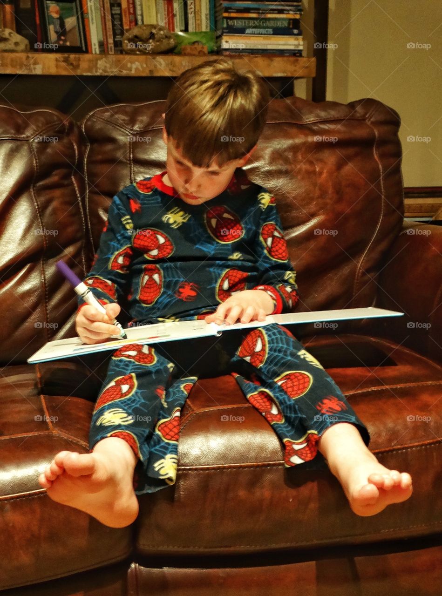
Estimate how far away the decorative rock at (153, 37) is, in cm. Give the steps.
Endpoints: (122, 39), (176, 39)
Actual span: about 18.0 cm
Apparent span = 176 - 122 = 54 px
Focal length: about 550 px
Depth = focal length * actual span / apparent span = 550 * 18.0 / 54 = 183.3 cm
